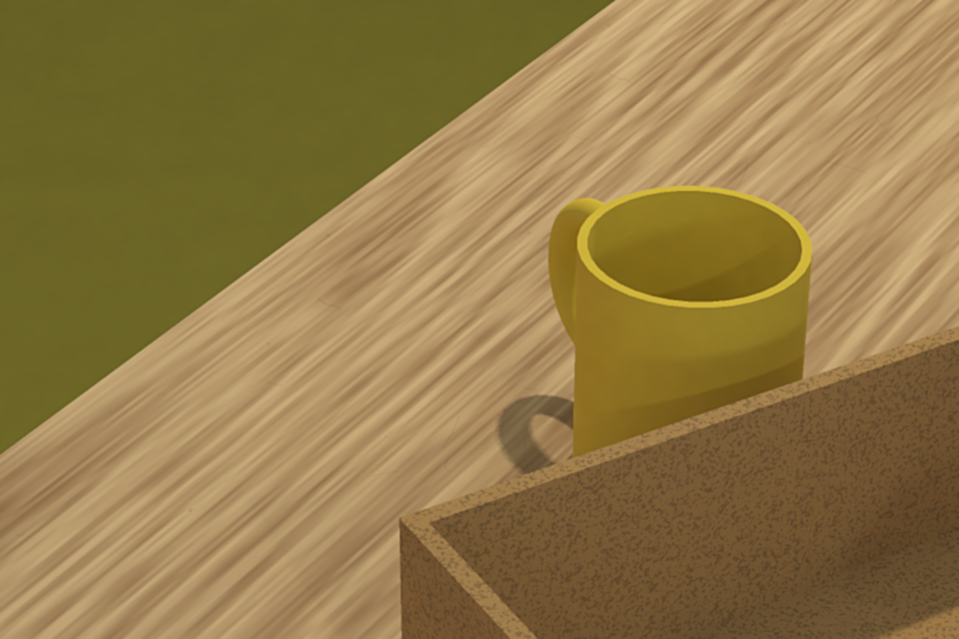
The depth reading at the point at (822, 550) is 83 centimeters.
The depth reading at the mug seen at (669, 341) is 82 centimeters.
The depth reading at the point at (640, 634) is 80 centimeters.
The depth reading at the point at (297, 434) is 90 centimeters.
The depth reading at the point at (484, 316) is 96 centimeters.
